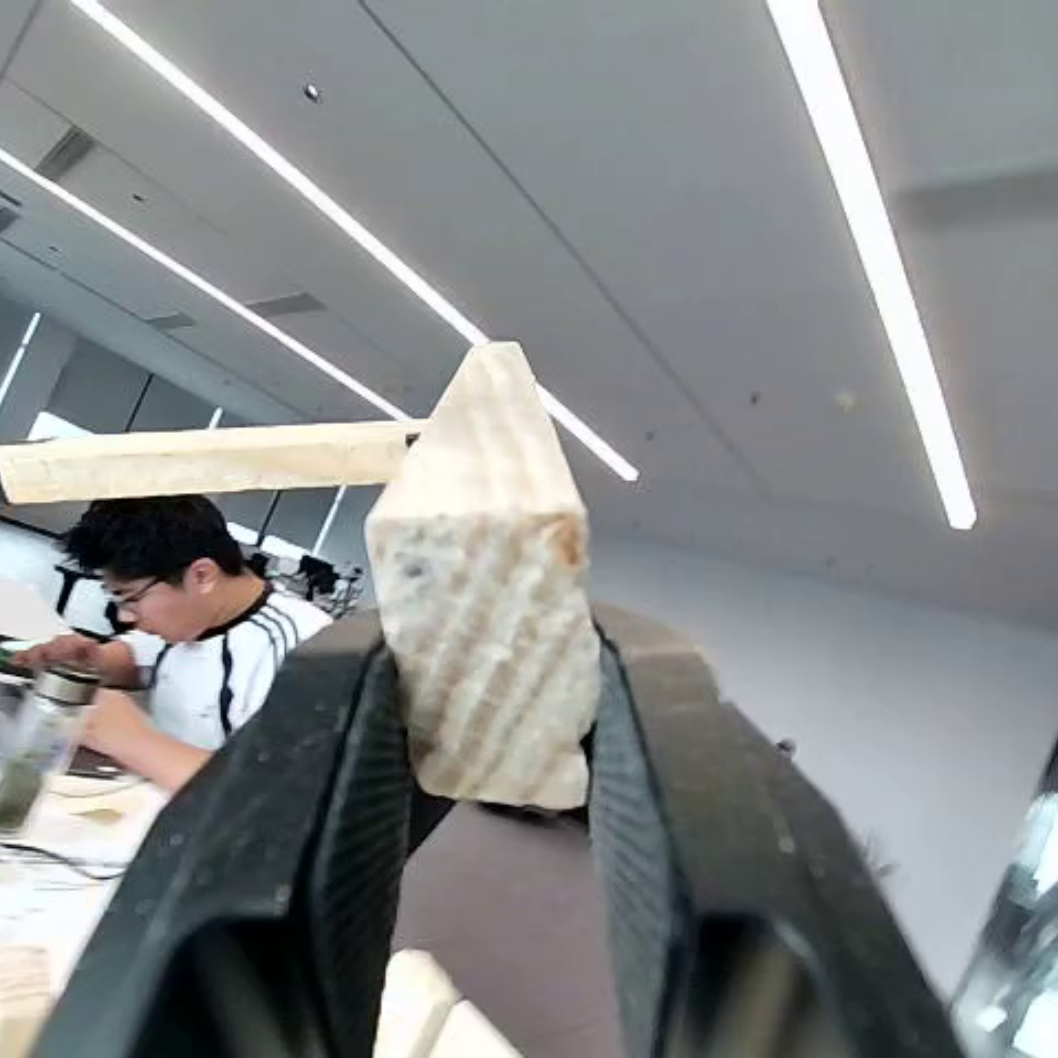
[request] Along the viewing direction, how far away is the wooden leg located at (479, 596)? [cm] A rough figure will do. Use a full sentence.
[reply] The z-distance from the camera to the wooden leg located at (479, 596) is 8 cm.
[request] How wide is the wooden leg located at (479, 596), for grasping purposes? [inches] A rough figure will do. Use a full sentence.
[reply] To grasp the wooden leg located at (479, 596), the gripper must open about 1 in.
